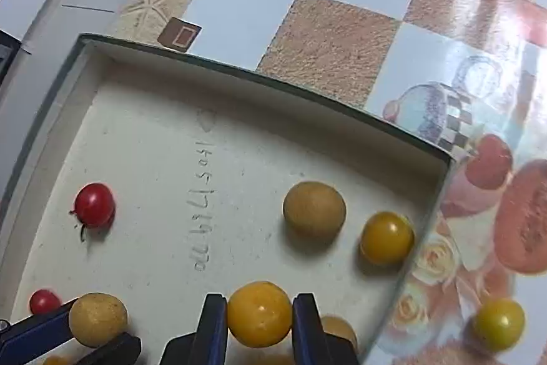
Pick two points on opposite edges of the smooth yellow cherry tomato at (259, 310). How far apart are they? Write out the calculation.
True size ≈ 2.2 cm
Edge pixels: (259, 281), (259, 348)
Size in the image = 348 − 281 = 67 px
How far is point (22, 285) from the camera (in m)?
0.22
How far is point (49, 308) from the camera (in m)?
0.19
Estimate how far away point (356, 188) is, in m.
0.16
